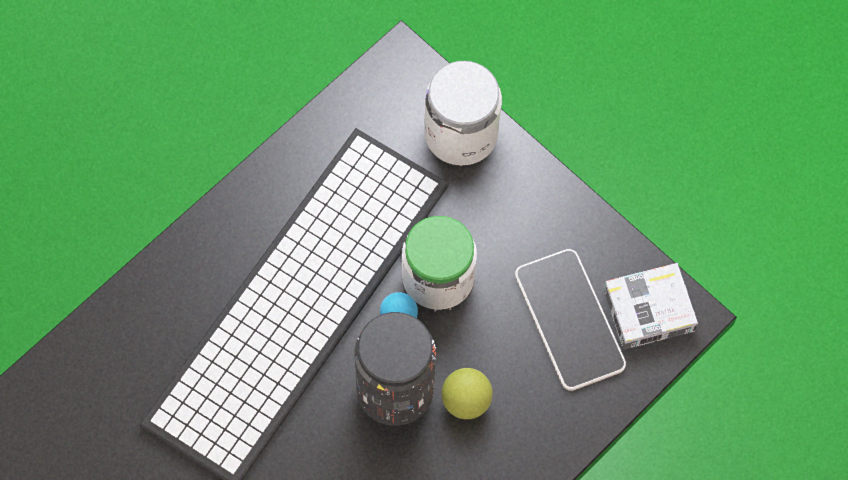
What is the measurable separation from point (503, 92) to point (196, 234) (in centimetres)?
104.3

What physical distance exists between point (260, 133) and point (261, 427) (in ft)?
3.551

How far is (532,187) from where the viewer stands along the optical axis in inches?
95.43

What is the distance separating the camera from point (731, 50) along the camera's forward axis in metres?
3.369

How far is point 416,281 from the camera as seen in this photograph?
229.3cm

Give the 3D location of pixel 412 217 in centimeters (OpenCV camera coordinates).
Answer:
(-1.3, -2.6, 238.9)

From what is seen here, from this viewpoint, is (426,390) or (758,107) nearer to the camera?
(426,390)

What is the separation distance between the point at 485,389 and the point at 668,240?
102.7cm

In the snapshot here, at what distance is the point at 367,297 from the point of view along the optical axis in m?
2.356

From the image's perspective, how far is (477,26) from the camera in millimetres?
3380

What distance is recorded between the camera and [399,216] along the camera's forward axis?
239.0 cm

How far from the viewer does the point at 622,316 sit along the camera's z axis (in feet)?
7.654

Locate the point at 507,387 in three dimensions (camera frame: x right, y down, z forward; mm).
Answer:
(94, 166, 2331)

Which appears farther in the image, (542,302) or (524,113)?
(524,113)

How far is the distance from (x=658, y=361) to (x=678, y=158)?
997mm

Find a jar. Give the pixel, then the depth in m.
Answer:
(439, 263), 2.278 m

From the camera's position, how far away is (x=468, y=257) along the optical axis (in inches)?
89.82
